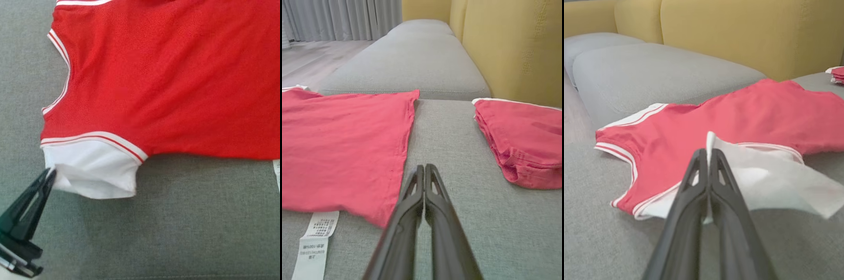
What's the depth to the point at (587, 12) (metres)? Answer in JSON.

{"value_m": 2.245}

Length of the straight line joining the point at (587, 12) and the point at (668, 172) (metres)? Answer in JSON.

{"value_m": 2.642}

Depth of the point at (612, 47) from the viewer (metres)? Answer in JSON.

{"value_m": 1.294}

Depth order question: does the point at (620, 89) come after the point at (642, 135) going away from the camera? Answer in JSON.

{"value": true}

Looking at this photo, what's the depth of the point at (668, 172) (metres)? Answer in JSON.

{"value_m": 0.246}

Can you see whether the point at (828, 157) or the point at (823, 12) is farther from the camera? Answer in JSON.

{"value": "point at (823, 12)"}

